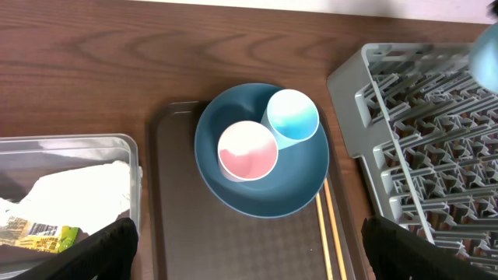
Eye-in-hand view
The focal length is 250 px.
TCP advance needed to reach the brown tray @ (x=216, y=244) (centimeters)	18.2
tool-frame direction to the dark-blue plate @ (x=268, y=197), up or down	down
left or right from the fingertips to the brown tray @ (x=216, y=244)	left
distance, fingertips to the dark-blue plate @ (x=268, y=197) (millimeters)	295
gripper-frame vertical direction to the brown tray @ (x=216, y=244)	down
